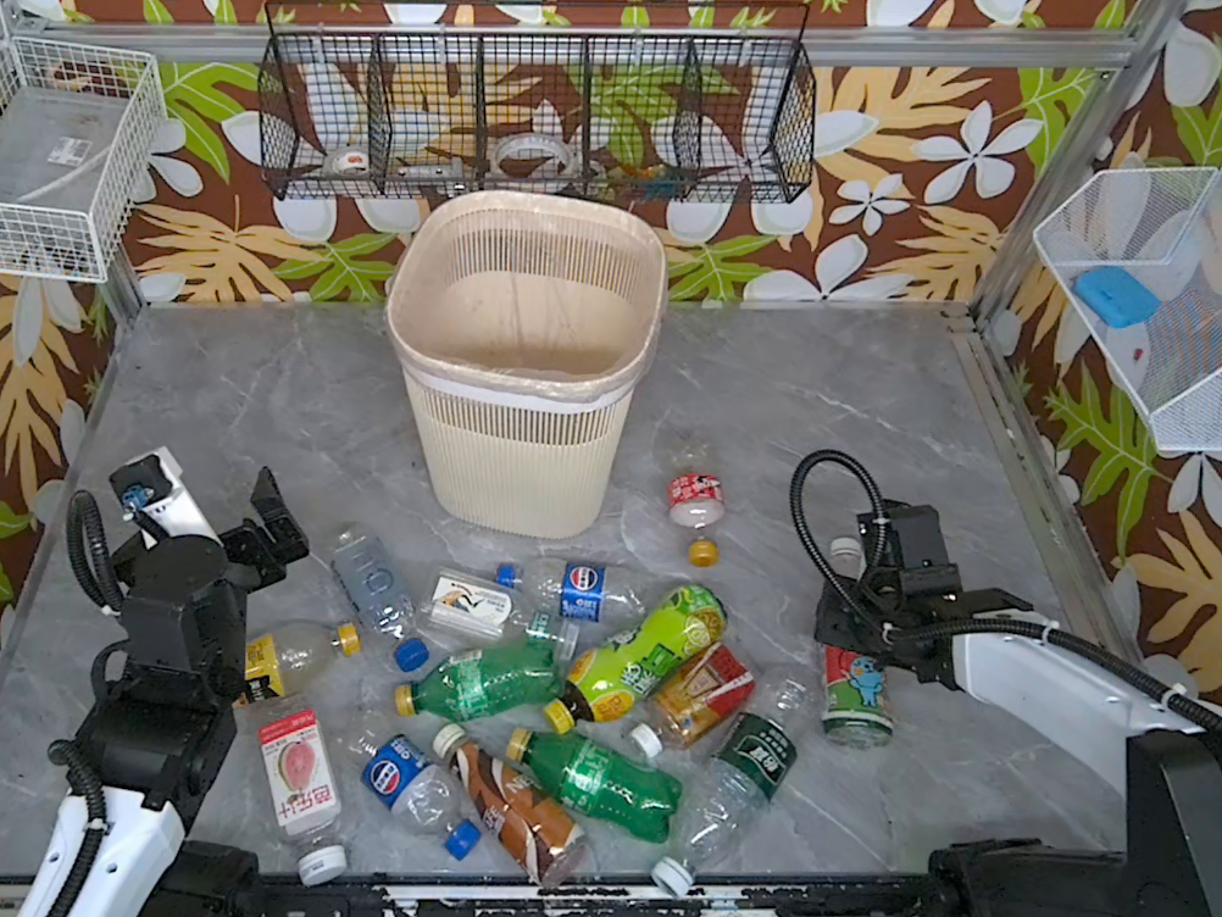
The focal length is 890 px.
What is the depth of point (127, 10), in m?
0.928
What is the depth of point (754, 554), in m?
0.996
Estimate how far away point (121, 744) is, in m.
0.550
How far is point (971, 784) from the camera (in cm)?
84.4
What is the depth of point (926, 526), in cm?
73.2
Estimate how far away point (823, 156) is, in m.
1.075
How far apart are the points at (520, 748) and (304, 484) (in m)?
0.415
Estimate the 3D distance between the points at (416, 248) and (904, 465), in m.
0.637
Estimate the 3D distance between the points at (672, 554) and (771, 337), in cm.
37.1
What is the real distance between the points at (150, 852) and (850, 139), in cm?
99.1
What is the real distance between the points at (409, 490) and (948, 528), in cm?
62.1
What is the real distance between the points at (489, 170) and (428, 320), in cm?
18.0
